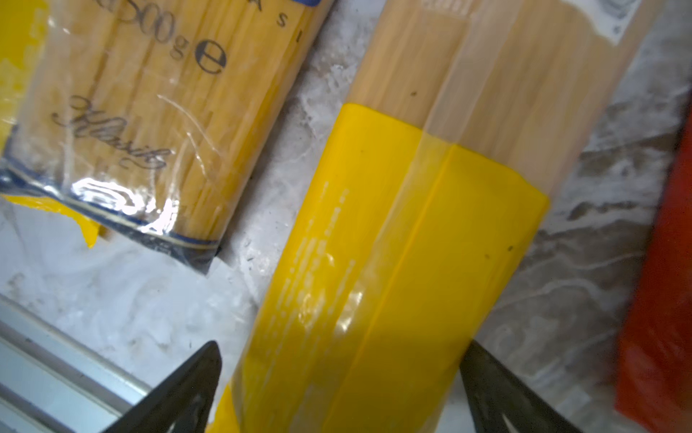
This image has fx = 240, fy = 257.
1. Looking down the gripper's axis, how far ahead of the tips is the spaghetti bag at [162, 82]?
2.8 centimeters
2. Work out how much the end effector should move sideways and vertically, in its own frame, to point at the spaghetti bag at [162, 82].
5.7 centimeters to the left, 8.8 centimeters up
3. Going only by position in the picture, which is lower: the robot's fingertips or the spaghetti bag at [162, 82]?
the robot's fingertips
